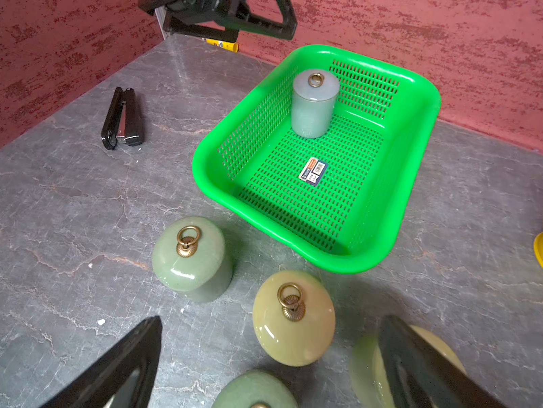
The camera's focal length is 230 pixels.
Work out how much the end effector should move sideways and vertically to point at the grey canister at (316, 85). Report lengths in cm. A rough figure will do. Return JSON. Use signs: + is right and down.
Answer: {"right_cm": 8, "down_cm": -8}
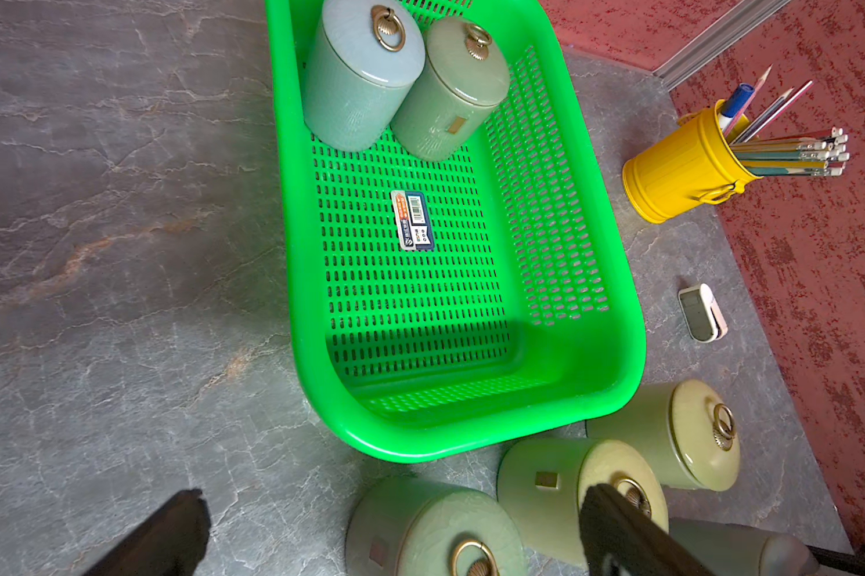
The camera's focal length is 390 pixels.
Work out how much the end effector should move sideways and vertically to point at the greenish canister at (435, 558). Report lengths in cm. A rough figure will do. Return JSON. Count right and down as positive.
Answer: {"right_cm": 2, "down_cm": 11}
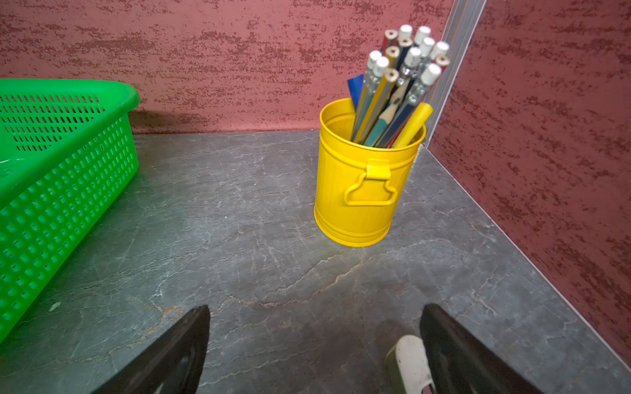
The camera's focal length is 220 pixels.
Work out how much the end effector should move sideways and vertically to point at the green basket at (69, 159). Report lengths in cm. A rough figure will do. Return JSON. Positive means right and down.
Answer: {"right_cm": -21, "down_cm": -3}
